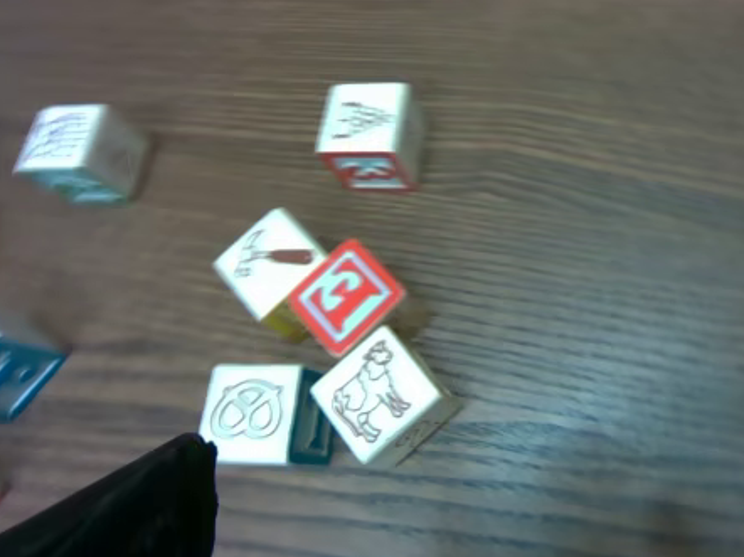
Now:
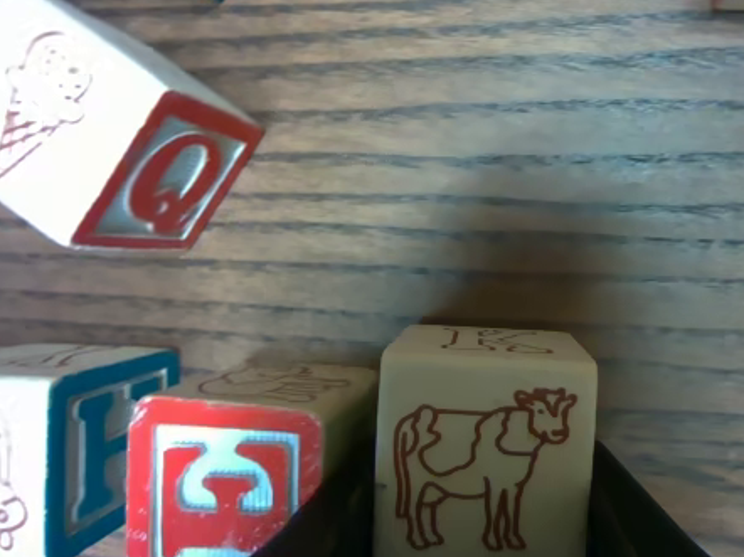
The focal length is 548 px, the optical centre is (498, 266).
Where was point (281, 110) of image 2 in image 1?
[20, 482]
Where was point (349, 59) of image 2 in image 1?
[62, 458]
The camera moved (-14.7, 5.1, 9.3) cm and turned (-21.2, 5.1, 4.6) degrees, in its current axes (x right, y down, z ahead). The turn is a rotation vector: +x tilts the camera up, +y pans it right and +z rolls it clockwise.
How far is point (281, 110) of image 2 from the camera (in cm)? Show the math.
Same point in image 1: (20, 482)
Lens distortion: small
With the camera's turn undone = (20, 482) rotated by (21.2, -5.1, -4.6) degrees = (-14, 316)
Shift in x = -14 - 281 = -295 px
Pixels from centre = -14 - 498 = -512 px
Depth = (focal length × move right - pixels from centre × move ahead) / shift = (548 × (-14.7) - (-512) × 9.3) / (-295) = (-8055.6 - (-4761.6)) / (-295) = -3294 / (-295) = 11.2 cm
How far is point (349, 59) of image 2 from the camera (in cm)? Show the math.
Same point in image 1: (62, 458)
Lens distortion: small
With the camera's turn undone = (62, 458) rotated by (21.2, -5.1, -4.6) degrees = (21, 290)
Shift in x = 21 - 349 = -328 px
Pixels from centre = 21 - 498 = -477 px
Depth = (focal length × move right - pixels from centre × move ahead) / shift = (548 × (-14.7) - (-477) × 9.3) / (-328) = (-8055.6 - (-4436.1)) / (-328) = -3619.5 / (-328) = 11.0 cm
